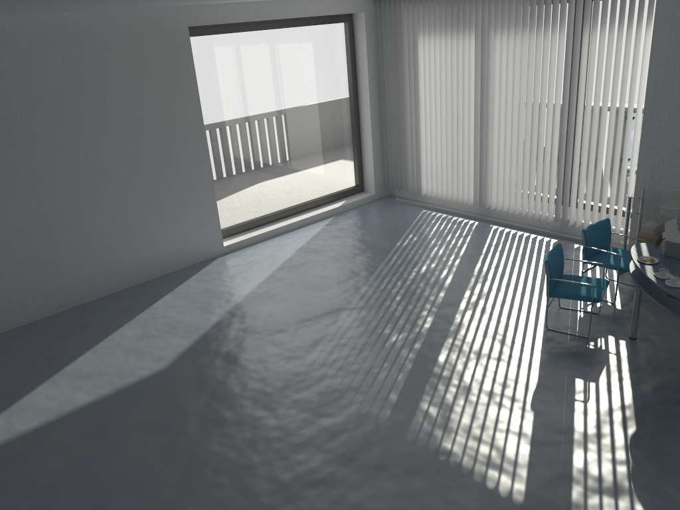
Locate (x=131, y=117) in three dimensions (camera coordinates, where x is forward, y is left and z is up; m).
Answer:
(6.91, 2.44, 1.62)

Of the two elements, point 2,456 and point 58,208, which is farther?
point 58,208

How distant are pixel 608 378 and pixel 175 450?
139 inches

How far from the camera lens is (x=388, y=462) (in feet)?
13.7

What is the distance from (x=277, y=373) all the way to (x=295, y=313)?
3.80 ft

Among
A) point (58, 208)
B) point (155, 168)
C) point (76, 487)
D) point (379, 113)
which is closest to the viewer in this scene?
point (76, 487)

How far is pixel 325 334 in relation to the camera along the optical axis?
19.4 feet

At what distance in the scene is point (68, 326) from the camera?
6514 mm

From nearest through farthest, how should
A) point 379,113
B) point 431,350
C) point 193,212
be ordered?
point 431,350
point 193,212
point 379,113

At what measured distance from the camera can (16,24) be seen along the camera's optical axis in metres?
5.92

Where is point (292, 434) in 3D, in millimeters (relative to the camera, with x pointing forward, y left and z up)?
(4522, 365, -1379)

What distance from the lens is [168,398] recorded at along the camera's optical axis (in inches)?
201

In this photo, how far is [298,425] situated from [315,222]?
489cm

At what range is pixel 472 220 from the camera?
8712mm

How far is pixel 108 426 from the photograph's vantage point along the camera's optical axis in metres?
4.79

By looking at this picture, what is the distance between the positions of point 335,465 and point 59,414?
250 centimetres

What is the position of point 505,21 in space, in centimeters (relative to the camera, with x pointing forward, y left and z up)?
(758, -213, 301)

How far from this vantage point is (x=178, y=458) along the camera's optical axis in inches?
172

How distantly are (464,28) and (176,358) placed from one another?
18.7 ft

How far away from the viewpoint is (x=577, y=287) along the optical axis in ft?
18.3

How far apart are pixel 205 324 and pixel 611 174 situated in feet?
17.9

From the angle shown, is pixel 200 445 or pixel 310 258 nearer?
pixel 200 445

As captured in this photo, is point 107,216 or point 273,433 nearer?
point 273,433
